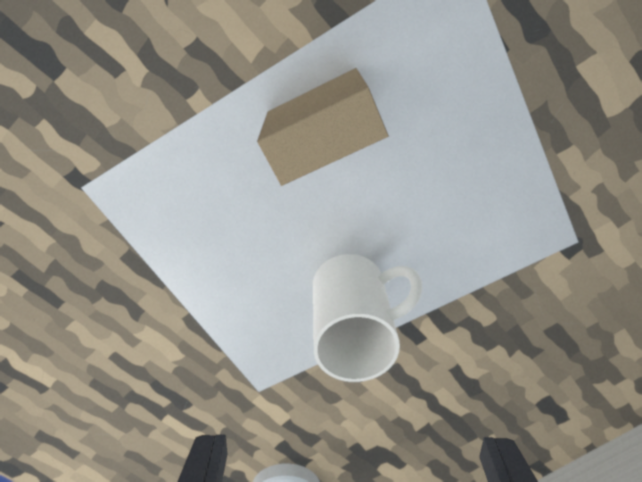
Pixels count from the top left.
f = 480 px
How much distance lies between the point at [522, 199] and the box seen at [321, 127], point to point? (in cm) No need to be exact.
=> 24
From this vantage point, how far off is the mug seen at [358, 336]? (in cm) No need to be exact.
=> 48
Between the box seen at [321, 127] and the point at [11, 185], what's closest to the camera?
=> box seen at [321, 127]
